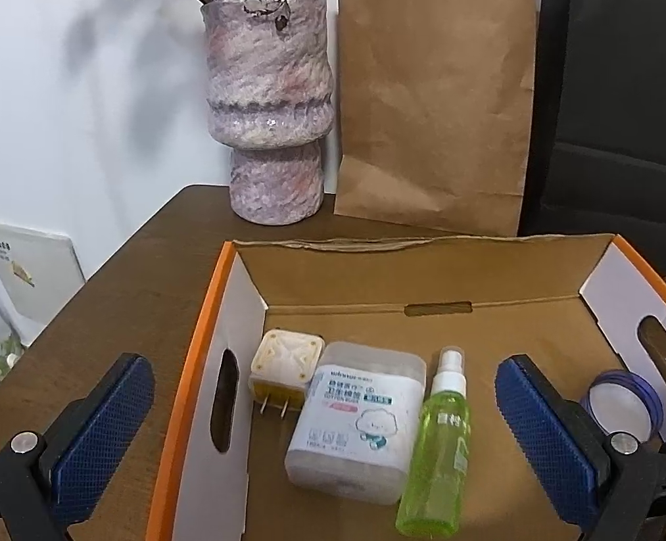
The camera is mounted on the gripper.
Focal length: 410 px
Query: Find the distance between the box @ (189, 413) and the camera.
(A) 17.2 centimeters
(B) 9.1 centimeters
Result: (A) 17.2 centimeters
Query: How far does point (439, 87) lie from the point of view of this shot?
(A) 62.2 centimeters
(B) 35.3 centimeters
Result: (B) 35.3 centimeters
Query: quick check: point (171, 70) or point (189, 427) closer to cam?
(A) point (189, 427)
(B) point (171, 70)
Result: (A) point (189, 427)
Query: So how far away from us is point (381, 182) in this picture?
(A) 21.6 centimeters
(B) 11.1 centimeters
(C) 42.3 centimeters
(D) 5.7 centimeters
Result: (C) 42.3 centimeters
Query: Determine whether point (519, 391) or point (108, 213) is closer to the camera.
(A) point (108, 213)
(B) point (519, 391)
Result: (B) point (519, 391)
Query: What is the depth value of point (513, 77)?
(A) 59.3 centimeters
(B) 33.1 centimeters
(C) 106.3 centimeters
(D) 190.3 centimeters
Result: (B) 33.1 centimeters
